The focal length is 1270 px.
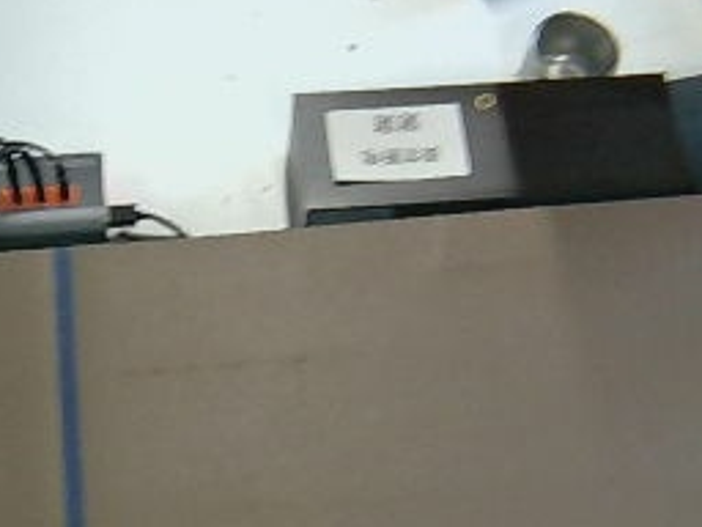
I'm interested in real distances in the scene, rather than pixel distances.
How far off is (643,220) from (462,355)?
132 mm

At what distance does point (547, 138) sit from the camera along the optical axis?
796 millimetres

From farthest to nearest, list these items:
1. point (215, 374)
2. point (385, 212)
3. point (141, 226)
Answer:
1. point (141, 226)
2. point (385, 212)
3. point (215, 374)

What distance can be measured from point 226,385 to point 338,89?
11.20 inches

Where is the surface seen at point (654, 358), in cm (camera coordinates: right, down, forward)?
(15.9, 5.1, 69.9)

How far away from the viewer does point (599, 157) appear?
0.793 m

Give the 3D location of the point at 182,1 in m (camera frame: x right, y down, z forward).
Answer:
(-0.118, -0.182, 0.900)

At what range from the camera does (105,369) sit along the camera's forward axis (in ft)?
2.179

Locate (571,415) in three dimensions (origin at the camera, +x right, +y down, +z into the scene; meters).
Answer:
(0.114, 0.080, 0.679)

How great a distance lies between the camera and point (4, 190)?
770mm

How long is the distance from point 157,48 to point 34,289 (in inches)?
10.22

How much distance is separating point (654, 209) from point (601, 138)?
0.077 meters

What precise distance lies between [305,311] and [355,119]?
6.05 inches

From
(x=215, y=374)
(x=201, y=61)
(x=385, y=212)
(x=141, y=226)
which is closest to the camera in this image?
(x=215, y=374)

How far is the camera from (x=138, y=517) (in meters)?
0.630

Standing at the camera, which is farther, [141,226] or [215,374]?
[141,226]

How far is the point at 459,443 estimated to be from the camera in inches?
26.23

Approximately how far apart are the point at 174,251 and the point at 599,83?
290 millimetres

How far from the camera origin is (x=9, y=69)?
860 millimetres

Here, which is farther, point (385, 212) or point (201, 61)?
point (201, 61)

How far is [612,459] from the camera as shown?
67.0 centimetres

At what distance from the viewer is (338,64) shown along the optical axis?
889 mm

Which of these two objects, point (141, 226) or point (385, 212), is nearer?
point (385, 212)
